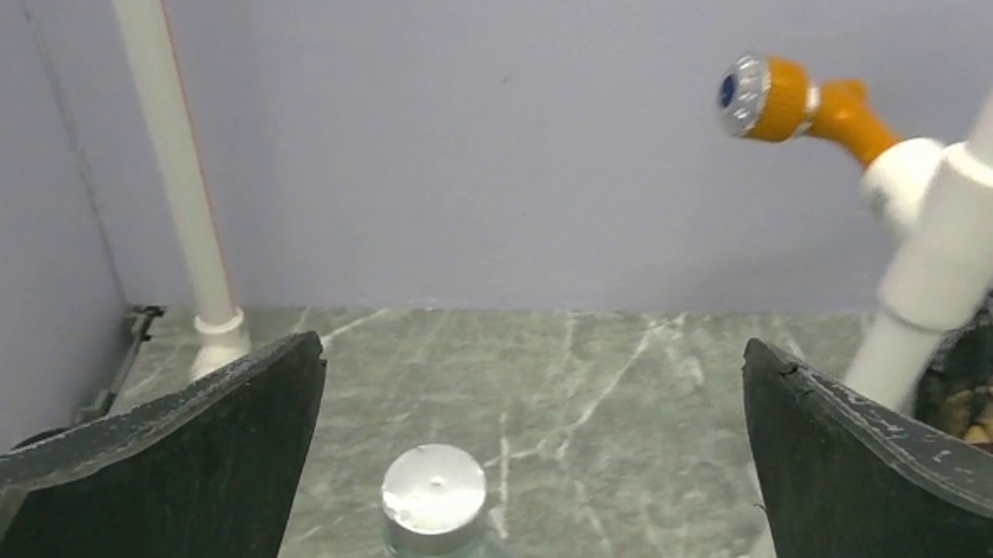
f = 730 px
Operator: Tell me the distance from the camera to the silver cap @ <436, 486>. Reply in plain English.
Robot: That's 22.5 cm.
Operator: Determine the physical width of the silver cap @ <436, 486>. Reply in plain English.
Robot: Looks like 3.1 cm.
